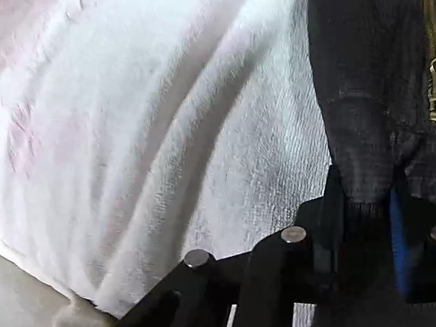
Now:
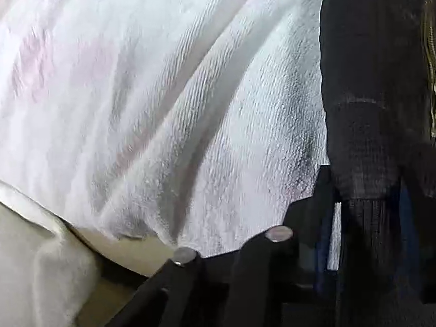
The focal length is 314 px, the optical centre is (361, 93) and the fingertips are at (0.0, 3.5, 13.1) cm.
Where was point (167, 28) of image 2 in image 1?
[137, 91]
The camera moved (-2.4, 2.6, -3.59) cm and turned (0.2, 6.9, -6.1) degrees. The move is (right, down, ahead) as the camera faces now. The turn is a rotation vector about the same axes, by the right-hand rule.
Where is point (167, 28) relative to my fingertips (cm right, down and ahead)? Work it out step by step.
Match in image 1: (137, 91)
Lens distortion: too large to triangulate
Depth ≈ 16.5 cm
Right of the camera ≈ -12.0 cm
Down from the camera ≈ -4.0 cm
From the fingertips = (right, down, depth) - fingertips = (-12.0, -4.0, 16.5) - (0.0, 3.5, 13.1) = (-12.0, -7.5, 3.4) cm
Between the fingers? no
